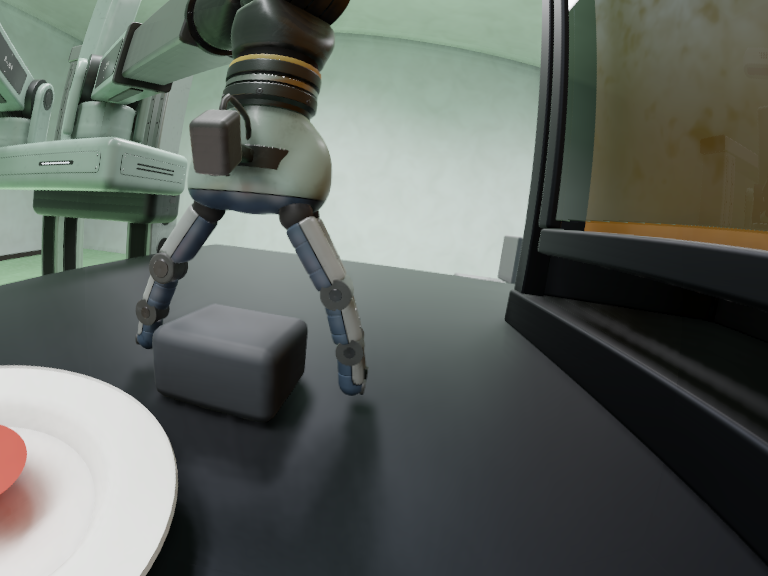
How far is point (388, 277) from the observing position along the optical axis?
829mm

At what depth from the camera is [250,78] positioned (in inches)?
6.97

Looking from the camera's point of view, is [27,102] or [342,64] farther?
[342,64]

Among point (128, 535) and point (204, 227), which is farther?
point (204, 227)

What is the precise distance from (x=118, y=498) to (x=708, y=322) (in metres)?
0.79

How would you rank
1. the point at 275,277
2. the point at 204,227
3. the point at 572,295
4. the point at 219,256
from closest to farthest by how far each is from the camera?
the point at 204,227, the point at 572,295, the point at 275,277, the point at 219,256

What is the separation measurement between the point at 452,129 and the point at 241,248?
4.31m

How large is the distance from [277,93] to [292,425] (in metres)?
0.18

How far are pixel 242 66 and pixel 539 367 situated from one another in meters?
0.36

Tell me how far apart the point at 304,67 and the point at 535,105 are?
5.41 metres

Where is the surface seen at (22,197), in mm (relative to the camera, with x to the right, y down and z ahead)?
(-5255, -1316, 3636)

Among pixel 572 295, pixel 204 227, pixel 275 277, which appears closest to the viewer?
pixel 204 227

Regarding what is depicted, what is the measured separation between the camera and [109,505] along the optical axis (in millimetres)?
89

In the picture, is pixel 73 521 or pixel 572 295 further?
pixel 572 295

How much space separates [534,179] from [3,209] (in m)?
6.24

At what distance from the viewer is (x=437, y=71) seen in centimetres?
447.9

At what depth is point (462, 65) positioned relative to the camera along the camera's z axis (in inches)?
175.53

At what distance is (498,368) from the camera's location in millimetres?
339

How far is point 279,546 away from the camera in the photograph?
4.44 inches

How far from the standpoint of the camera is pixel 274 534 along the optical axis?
0.12 meters

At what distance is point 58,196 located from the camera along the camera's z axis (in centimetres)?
70.5

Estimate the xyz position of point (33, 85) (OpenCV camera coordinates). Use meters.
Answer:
(-0.806, -0.465, 0.516)

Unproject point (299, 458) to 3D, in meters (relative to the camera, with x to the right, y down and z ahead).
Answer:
(-0.041, 0.084, 0.171)
